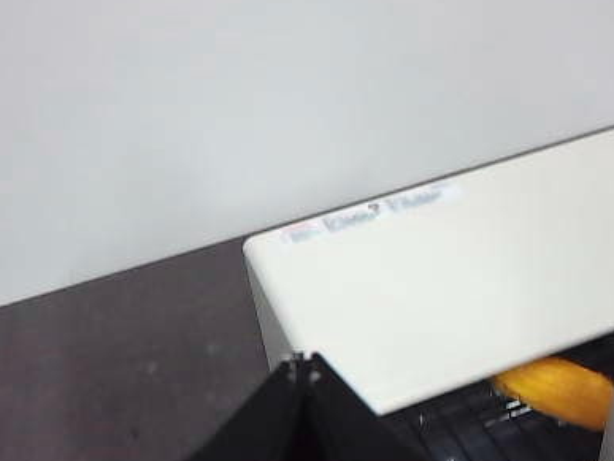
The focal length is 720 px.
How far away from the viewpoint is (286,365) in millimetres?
124

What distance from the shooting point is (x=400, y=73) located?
2.827ft

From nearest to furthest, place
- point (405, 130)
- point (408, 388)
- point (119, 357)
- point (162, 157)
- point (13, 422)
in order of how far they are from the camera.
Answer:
point (408, 388), point (13, 422), point (119, 357), point (162, 157), point (405, 130)

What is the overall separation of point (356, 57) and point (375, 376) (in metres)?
0.511

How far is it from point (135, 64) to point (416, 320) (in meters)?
0.465

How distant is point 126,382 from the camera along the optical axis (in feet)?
2.375

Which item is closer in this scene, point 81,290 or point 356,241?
point 356,241

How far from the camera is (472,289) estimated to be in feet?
1.512

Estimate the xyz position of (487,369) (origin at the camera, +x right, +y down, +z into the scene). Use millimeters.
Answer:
(101, 78, 404)

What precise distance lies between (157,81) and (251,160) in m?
0.149

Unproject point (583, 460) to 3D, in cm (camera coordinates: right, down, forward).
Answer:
(18.9, 15.8, 49.7)

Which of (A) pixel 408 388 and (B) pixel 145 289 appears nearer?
(A) pixel 408 388

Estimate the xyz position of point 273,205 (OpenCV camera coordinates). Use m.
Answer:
(-0.042, -0.032, 0.910)

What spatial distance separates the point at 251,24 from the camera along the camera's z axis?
0.777m

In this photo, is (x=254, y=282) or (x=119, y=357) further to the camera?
(x=119, y=357)

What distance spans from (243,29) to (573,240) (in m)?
0.442

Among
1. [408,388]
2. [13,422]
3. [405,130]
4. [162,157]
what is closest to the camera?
[408,388]

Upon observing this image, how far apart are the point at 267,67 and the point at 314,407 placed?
73.4cm

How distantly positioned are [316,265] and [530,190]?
0.175m

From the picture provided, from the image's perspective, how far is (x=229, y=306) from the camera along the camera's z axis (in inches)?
31.66

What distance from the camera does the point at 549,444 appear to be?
51.1 centimetres

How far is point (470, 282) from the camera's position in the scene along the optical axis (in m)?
0.465

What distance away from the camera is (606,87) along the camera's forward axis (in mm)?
971
